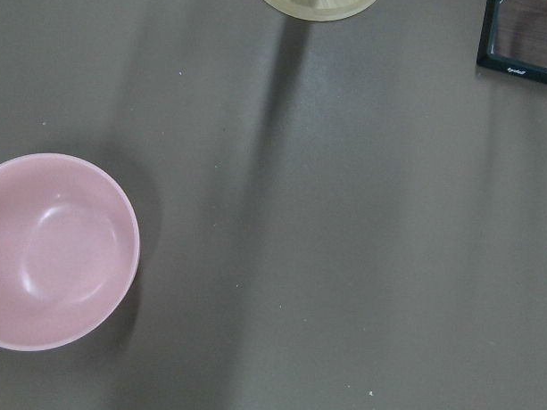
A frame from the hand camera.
farther target (the spot at pixel (72, 65), the spot at pixel (55, 315)): the spot at pixel (72, 65)
the spot at pixel (434, 390) distance from viewpoint: 0.332 meters
est. distance the spot at pixel (114, 399) to the spot at pixel (203, 361): 0.073 meters
the spot at pixel (434, 390)–the spot at pixel (55, 315) distance: 0.302 meters
